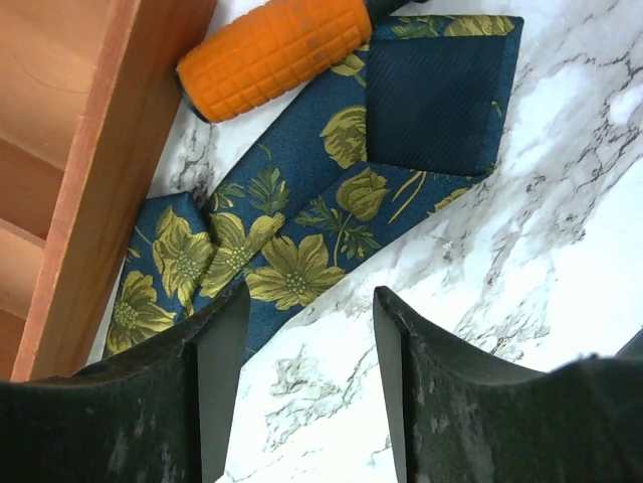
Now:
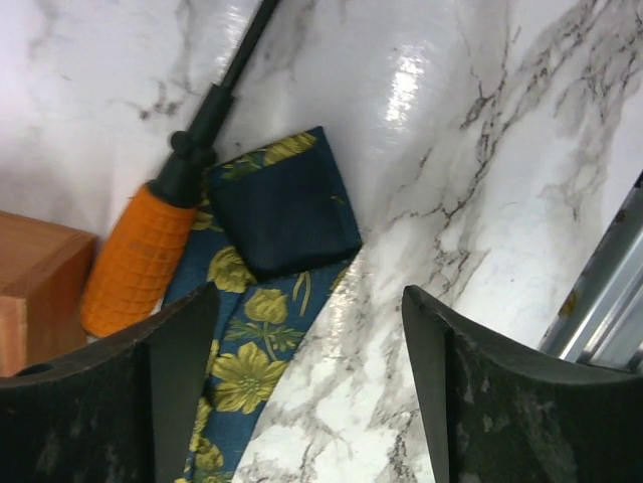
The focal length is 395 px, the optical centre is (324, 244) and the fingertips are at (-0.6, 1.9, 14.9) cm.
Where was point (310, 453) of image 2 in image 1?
[365, 363]
